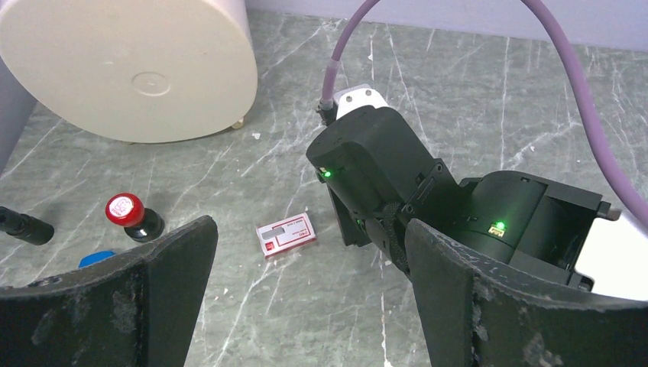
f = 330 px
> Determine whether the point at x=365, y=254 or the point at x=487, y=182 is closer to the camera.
The point at x=487, y=182
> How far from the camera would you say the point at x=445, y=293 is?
Roughly 102 mm
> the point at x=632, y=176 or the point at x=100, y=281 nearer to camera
The point at x=100, y=281
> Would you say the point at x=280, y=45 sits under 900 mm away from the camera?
Yes
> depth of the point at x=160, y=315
Roughly 97 mm
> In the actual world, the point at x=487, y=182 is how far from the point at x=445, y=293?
Roughly 127 mm
